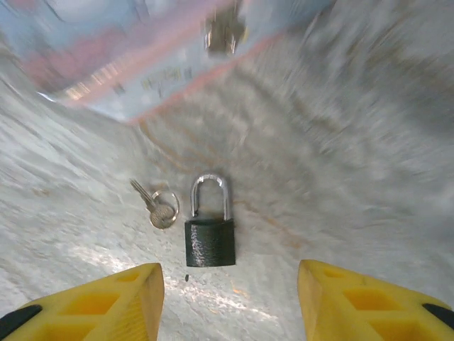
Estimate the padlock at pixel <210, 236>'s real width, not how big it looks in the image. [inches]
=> 1.1
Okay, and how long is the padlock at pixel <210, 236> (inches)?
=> 2.3
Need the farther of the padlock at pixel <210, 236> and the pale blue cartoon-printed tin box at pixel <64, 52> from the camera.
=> padlock
